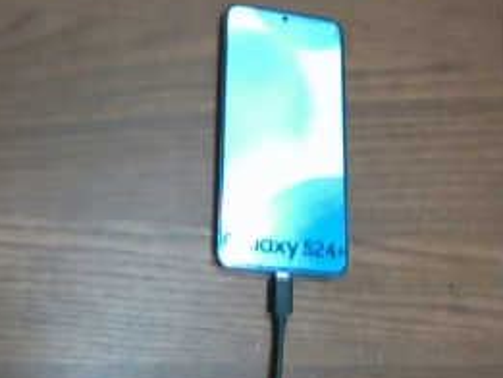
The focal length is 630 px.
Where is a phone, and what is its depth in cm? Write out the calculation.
Position in the image: (282, 207)
Opposite edges: (220, 140), (344, 140)
Apparent size = 344 − 220 = 124 px
Physical size ≈ 7.4 cm
Depth = focal length × physical size / apparent size = 630 × 7.4 / 124 = 37.6 cm
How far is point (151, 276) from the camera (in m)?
0.327
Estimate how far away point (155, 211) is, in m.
0.336
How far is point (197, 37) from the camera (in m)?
0.368
